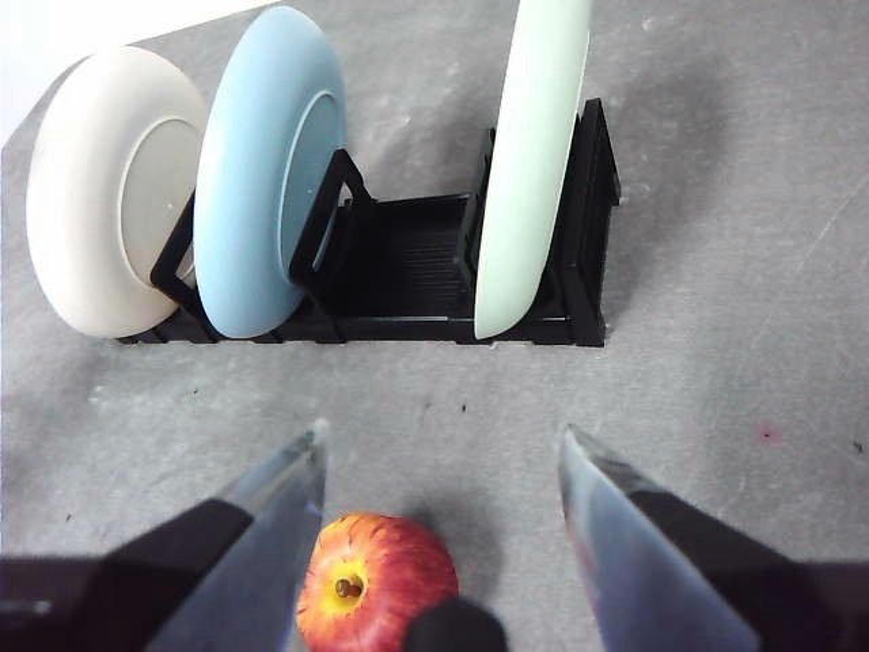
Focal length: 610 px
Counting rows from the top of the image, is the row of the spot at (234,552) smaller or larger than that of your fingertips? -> larger
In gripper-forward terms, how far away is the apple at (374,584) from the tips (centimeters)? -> 8.9
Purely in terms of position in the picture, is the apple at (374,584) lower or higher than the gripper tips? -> lower
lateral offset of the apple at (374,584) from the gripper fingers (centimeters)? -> 3.0 to the left
